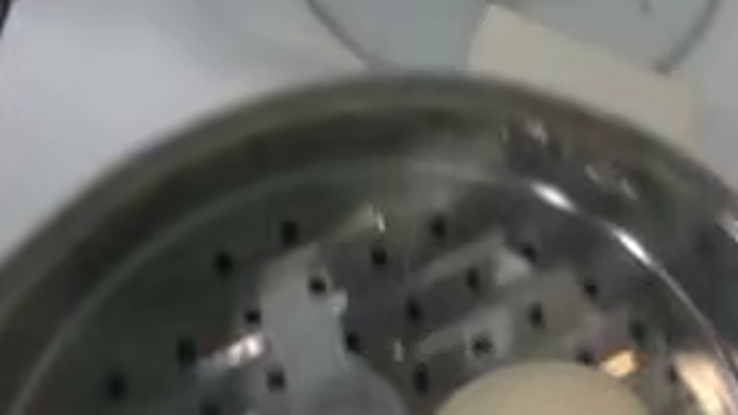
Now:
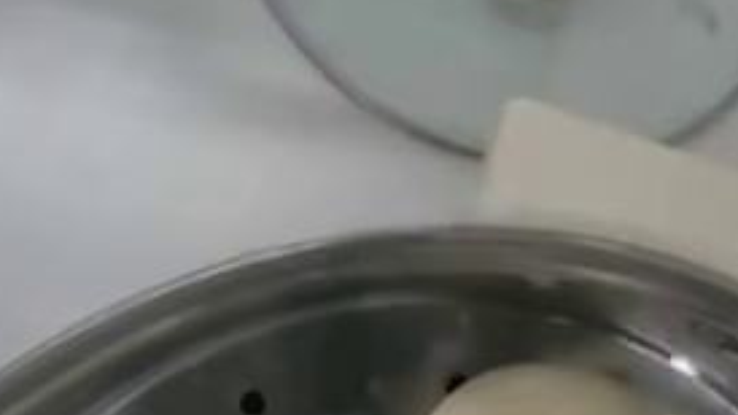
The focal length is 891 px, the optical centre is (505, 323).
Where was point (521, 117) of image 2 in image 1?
[496, 25]
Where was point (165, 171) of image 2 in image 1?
[195, 100]
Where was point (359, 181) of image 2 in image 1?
hidden
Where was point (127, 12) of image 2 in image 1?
out of view
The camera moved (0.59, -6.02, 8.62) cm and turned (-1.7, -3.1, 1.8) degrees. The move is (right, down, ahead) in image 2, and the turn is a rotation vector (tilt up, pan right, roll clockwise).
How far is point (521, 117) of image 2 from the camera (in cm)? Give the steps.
Same point in image 1: (496, 25)
Lens distortion: small
Corrected for the turn = (496, 25) rotated by (1.7, 3.1, -1.8) degrees = (535, -5)
Parallax in y = -5 - 117 = -122 px
Pixels from centre = -5 - 323 = -328 px
Depth = (focal length × move down - pixels from centre × move ahead) / parallax = (891 × (-6.02) - (-328) × 8.62) / (-122) = (-5363.82 - (-2827.36)) / (-122) = -2536.46 / (-122) = 20.8 cm
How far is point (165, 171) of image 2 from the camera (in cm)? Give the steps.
Same point in image 1: (195, 100)
Lens distortion: small
Corrected for the turn = (195, 100) rotated by (1.7, 3.1, -1.8) degrees = (239, 85)
Parallax in y = 85 - 171 = -86 px
Pixels from centre = 85 - 323 = -238 px
Depth = (focal length × move down - pixels from centre × move ahead) / parallax = (891 × (-6.02) - (-238) × 8.62) / (-86) = (-5363.82 - (-2051.56)) / (-86) = -3312.26 / (-86) = 38.5 cm
